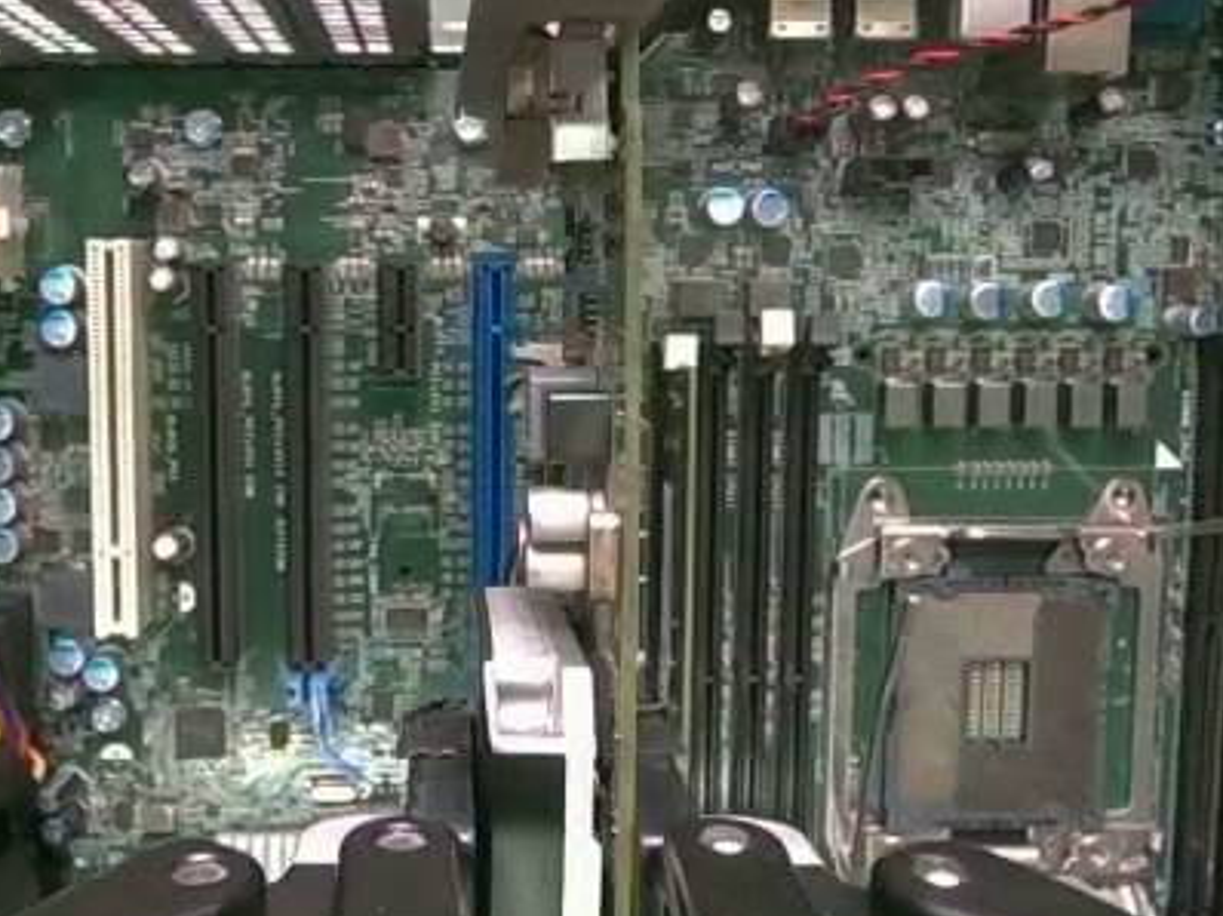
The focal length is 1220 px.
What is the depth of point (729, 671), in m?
0.27
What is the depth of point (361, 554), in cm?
27.2
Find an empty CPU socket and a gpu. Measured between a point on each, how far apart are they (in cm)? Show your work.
Empty CPU socket: pixel (997, 708), depth ≈ 27.7 cm
Gpu: pixel (545, 843), depth ≈ 12.3 cm
Offset in the image plane ≈ 11.8 cm
Depth offset = 27.7 - 12.3 = 15.4 cm
Distance = √(offset in the image plane² + depth offset²) = √(11.8² + 15.4²) = 19.4 cm
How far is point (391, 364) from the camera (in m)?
0.26
